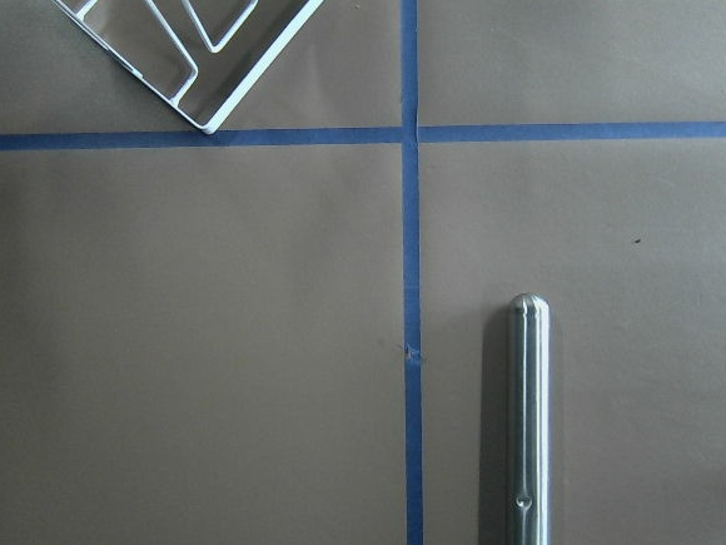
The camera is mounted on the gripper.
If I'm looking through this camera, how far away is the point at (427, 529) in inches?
13.8 inches
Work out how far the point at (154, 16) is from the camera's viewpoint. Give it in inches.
13.9 inches
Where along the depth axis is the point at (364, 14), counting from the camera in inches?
14.1 inches
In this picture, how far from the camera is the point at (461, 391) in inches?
13.9 inches
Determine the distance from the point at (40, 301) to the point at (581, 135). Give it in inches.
13.5 inches
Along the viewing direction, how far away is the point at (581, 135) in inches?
14.0 inches
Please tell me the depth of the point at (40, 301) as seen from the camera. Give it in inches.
13.8 inches
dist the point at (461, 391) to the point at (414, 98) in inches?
7.1 inches
